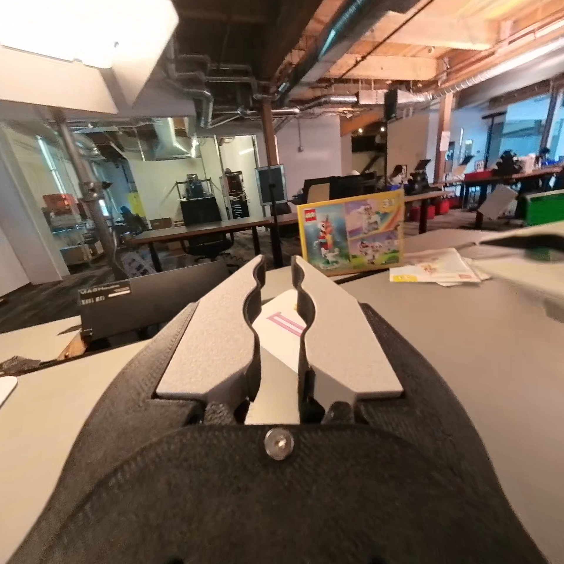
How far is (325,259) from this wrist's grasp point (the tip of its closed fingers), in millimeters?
320

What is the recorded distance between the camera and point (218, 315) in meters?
0.089

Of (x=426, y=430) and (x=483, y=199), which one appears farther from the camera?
(x=483, y=199)

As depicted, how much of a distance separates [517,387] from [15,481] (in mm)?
377

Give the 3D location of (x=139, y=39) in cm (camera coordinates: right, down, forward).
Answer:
(-21.8, -37.1, 36.2)

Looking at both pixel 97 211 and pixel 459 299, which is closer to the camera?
pixel 459 299

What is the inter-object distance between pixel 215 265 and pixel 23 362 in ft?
0.970

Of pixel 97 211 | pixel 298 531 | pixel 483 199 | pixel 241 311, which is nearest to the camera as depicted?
pixel 298 531

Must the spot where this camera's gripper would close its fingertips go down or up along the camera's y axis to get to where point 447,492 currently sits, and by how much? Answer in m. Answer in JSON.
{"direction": "down", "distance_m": 0.054}

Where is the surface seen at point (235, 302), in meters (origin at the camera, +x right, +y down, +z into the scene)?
(-0.019, 0.008, 0.095)

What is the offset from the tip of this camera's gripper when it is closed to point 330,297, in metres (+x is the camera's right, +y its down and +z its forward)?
(0.020, 0.021, -0.054)

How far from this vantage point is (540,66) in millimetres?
4438

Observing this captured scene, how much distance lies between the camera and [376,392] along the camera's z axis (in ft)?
0.211

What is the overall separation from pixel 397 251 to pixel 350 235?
9.9 centimetres

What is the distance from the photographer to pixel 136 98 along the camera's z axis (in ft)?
1.437

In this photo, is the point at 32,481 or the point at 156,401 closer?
the point at 156,401

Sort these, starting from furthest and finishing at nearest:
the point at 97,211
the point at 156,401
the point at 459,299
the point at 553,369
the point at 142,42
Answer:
the point at 97,211 > the point at 142,42 > the point at 459,299 > the point at 553,369 > the point at 156,401

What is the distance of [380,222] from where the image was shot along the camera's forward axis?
1.436 ft

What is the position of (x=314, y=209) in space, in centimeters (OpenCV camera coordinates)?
(5.9, -13.2, 43.1)

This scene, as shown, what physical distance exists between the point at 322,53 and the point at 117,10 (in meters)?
4.076

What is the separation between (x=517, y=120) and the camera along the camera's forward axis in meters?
4.970

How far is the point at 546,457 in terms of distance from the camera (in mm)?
141

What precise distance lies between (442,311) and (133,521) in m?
0.349

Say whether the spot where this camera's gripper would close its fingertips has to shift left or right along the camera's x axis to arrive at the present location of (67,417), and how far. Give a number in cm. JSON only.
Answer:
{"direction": "left", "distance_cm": 19.4}

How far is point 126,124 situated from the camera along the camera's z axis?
4.494m

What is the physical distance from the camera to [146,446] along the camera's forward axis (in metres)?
0.051

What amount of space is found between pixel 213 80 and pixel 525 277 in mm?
5191
